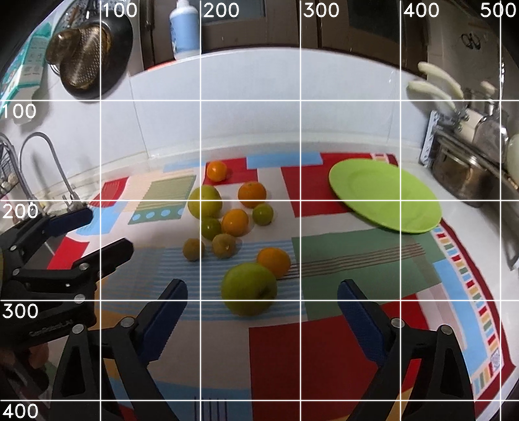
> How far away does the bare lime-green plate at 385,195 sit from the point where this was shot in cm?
30.3
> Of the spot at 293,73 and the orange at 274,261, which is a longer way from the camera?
spot at 293,73
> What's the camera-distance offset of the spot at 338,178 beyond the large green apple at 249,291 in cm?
17.3
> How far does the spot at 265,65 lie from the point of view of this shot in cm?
29.5
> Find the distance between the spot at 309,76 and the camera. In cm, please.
31.2
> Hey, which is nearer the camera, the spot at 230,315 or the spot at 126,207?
spot at 230,315
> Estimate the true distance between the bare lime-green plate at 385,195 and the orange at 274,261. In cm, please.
24.7
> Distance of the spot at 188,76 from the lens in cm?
29.4
